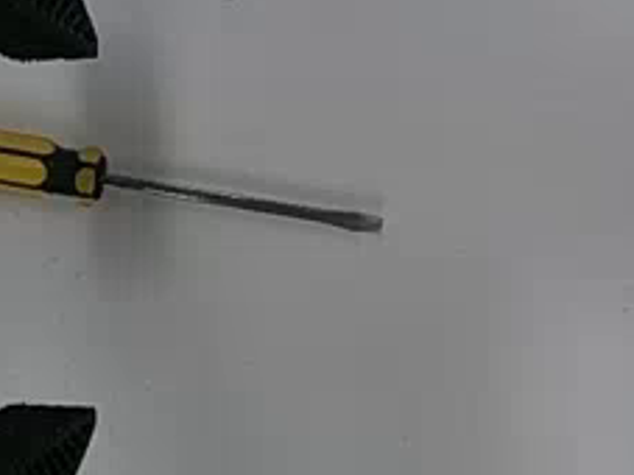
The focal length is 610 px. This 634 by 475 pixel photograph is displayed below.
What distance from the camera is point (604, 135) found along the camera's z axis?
0.834ft

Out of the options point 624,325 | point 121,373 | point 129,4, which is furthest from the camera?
point 624,325

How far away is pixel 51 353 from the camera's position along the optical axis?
22.5 cm

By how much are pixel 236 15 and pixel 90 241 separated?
97 mm

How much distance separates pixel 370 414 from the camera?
25.6 centimetres

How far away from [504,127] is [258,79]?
0.10m

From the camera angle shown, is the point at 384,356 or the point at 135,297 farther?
the point at 384,356

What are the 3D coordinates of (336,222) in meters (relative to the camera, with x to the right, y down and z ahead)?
(0.008, -0.006, 0.232)

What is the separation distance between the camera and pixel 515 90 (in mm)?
243

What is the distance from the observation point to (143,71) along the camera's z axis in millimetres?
214

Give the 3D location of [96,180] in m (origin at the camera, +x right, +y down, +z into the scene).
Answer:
(-0.073, -0.019, 0.200)

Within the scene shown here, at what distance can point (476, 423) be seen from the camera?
0.27m

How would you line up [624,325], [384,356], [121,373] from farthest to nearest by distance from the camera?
1. [624,325]
2. [384,356]
3. [121,373]

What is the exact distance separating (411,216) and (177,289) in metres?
0.10

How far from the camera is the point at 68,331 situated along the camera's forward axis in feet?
0.74

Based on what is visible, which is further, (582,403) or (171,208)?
(582,403)

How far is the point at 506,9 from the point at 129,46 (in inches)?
5.67

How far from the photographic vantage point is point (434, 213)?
24.5 cm

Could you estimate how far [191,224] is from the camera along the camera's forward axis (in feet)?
0.74

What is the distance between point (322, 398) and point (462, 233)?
0.292 ft

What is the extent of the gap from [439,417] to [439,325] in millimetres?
42

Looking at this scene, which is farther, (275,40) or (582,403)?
(582,403)

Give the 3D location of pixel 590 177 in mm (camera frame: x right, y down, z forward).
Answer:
(117, -26, 256)
